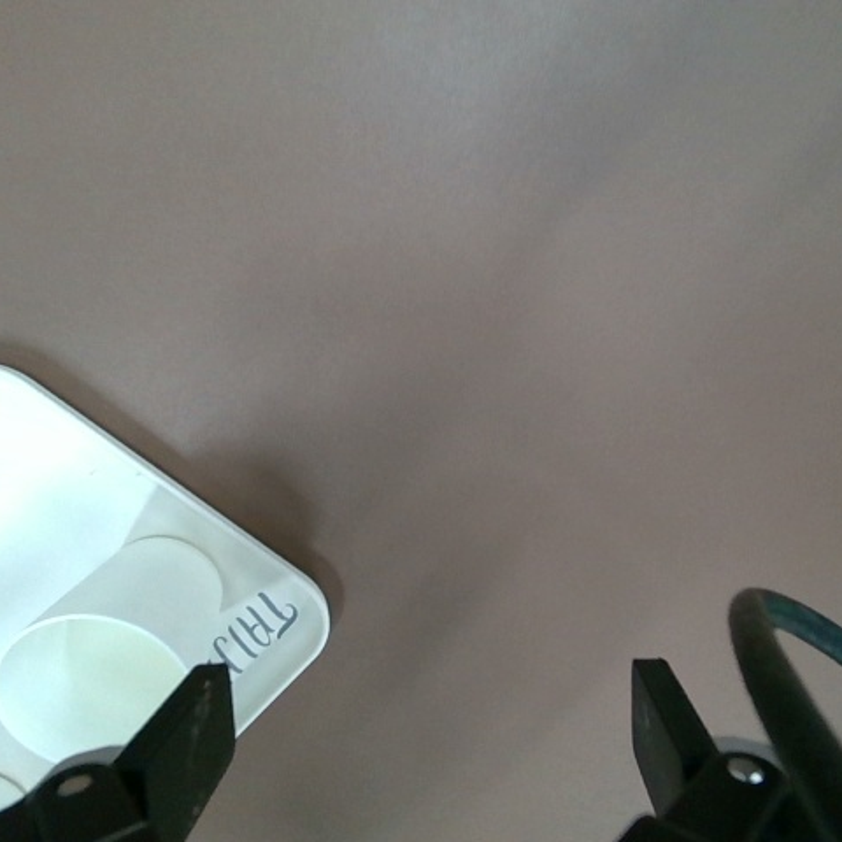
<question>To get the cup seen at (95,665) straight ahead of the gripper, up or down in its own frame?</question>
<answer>Down.</answer>
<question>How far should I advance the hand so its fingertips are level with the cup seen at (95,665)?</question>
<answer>Roughly 137 mm.</answer>
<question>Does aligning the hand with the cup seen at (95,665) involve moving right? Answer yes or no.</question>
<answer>no</answer>
